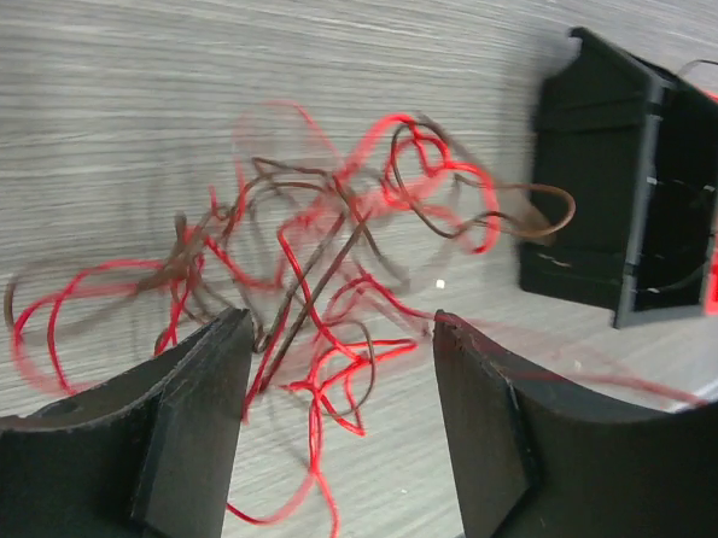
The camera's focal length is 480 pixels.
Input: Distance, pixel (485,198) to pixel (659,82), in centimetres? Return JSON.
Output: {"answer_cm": 11.1}
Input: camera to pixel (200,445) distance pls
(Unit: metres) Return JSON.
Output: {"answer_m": 0.099}
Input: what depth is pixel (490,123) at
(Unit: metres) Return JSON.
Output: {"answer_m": 0.299}
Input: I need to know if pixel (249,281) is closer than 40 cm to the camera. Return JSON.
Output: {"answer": true}
